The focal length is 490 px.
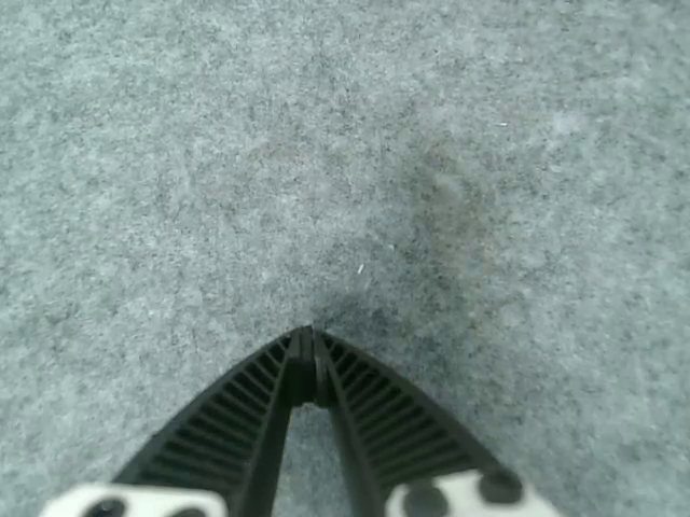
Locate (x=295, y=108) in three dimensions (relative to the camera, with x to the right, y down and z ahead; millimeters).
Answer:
(-18, -58, 189)

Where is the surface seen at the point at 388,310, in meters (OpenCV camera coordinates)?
(0.015, 0.018, 0.164)

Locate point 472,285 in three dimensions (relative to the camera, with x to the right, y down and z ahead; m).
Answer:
(0.045, 0.009, 0.167)

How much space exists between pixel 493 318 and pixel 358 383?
76mm

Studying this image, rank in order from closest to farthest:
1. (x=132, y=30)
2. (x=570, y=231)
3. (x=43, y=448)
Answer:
1. (x=43, y=448)
2. (x=570, y=231)
3. (x=132, y=30)

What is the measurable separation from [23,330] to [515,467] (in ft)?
0.532

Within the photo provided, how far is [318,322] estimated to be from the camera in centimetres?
16.2

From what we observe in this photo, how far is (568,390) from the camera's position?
0.157 m

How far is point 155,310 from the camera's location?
0.162 m

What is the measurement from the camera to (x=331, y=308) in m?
0.164

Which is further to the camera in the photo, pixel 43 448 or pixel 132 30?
pixel 132 30

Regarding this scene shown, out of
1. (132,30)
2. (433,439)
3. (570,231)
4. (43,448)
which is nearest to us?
(433,439)

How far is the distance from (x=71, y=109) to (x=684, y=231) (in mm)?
232

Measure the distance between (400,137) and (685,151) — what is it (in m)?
0.109

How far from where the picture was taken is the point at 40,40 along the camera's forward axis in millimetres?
197

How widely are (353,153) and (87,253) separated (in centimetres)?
10.0

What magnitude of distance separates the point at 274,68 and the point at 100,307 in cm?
11.1

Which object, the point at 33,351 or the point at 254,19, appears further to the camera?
the point at 254,19

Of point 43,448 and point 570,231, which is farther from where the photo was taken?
point 570,231

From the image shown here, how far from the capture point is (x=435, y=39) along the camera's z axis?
0.660 feet

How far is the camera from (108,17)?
0.201 meters

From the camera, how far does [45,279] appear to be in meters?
0.164

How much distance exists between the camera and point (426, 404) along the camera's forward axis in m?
0.094
